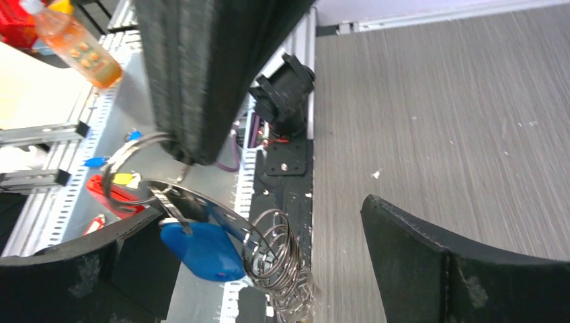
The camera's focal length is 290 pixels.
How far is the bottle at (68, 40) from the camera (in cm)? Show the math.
Physical size ≈ 7.7 cm
Opposite edges: (56, 54), (82, 26)
Apparent size = √((82 - 56)² + (54 - 26)²) = 38 px
Distance = focal length · physical size / apparent size = 290 · 7.7 / 38 = 58.8 cm
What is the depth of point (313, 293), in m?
0.402
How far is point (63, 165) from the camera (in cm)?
61.5
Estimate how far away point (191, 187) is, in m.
0.521
